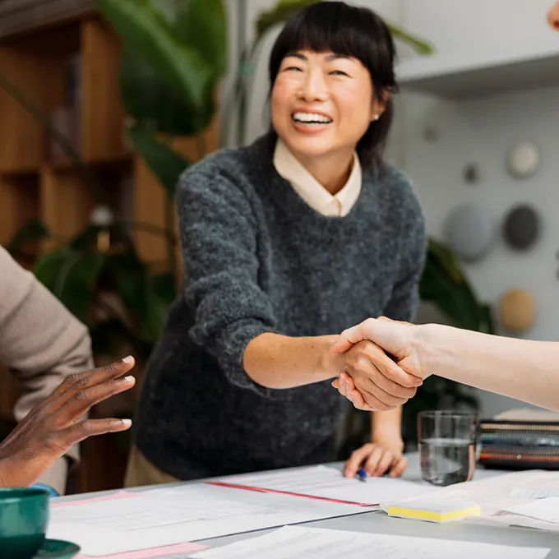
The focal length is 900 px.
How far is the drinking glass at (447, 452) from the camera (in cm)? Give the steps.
Edge pixels: (447, 410), (447, 485)
Real size: about 12.5 cm
Size in pixels = 485 - 410 = 75 px
Distance = focal length * real size / size in pixels = 900 * 12.5 / 75 = 150.0 cm
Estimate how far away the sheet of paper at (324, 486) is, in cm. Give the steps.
Edge pixels: (209, 482), (438, 487)
Real size: about 35.9 cm
Size in pixels = sqrt((438 - 209)^2 + (487 - 482)^2) = 229 px
Distance = focal length * real size / size in pixels = 900 * 35.9 / 229 = 141.1 cm
